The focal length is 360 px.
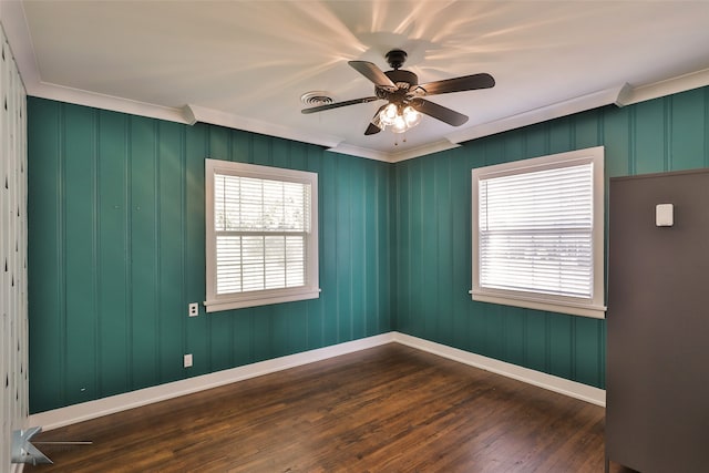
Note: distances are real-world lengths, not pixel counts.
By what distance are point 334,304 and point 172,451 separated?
2.35m

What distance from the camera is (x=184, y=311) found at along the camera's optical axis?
3.41m

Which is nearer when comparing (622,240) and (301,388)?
(622,240)

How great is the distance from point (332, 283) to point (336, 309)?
338 millimetres

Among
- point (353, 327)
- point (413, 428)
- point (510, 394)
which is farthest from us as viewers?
point (353, 327)

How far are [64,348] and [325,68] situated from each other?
2.92 metres

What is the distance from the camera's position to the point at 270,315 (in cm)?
395

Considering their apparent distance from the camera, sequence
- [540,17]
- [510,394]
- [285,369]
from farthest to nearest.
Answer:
[285,369], [510,394], [540,17]

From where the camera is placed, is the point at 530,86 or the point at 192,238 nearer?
the point at 530,86

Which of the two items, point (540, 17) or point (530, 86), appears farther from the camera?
point (530, 86)

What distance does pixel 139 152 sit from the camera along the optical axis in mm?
3186

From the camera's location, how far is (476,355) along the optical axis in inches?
162

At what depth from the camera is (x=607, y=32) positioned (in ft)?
6.95

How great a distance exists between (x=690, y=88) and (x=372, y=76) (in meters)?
2.51

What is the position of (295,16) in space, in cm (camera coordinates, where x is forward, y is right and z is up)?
(193, -31, 117)

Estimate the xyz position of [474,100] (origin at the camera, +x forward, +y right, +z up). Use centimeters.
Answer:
(313, 103, 117)

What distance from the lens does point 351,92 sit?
9.57ft

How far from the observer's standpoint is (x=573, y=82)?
2.79 meters

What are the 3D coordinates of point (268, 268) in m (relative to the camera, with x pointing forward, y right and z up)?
(3.92, -0.93, -0.35)

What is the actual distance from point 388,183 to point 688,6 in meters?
3.49

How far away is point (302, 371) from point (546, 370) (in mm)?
2461

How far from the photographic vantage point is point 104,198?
3018 millimetres

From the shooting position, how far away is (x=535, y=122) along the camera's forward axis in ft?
11.3
